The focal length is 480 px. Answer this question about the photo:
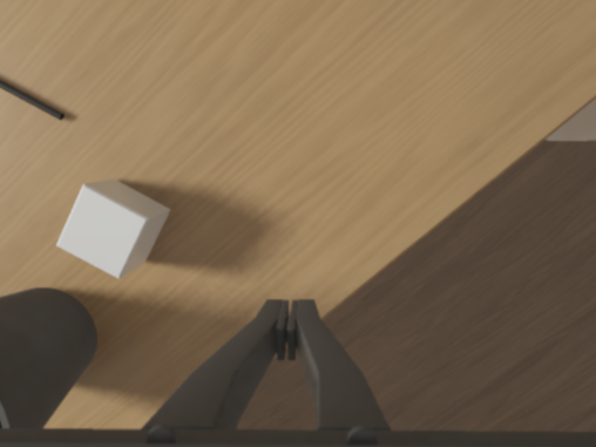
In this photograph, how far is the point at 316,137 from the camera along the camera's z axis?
0.268m

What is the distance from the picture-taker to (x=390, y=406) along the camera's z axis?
1059 mm

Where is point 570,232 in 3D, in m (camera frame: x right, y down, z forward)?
(0.560, 0.019, 0.972)

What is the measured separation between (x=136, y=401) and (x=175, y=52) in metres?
0.212

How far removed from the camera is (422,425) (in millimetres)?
1061

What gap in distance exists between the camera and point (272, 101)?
266 millimetres

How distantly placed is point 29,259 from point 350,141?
20.3 cm

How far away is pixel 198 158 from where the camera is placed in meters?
0.274

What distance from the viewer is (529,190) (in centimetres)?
96.4

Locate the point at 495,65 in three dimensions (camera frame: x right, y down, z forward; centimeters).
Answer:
(10.5, -8.4, 25.6)

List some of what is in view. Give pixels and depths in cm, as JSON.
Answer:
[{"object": "cup", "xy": [8, 359], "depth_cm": 20.8}, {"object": "cube", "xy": [113, 227], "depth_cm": 24.5}]

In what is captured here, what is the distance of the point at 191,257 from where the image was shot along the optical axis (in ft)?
0.929

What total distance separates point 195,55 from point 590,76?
21.1cm

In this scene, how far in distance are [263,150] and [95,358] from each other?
0.167 metres

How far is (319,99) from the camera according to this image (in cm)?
26.4
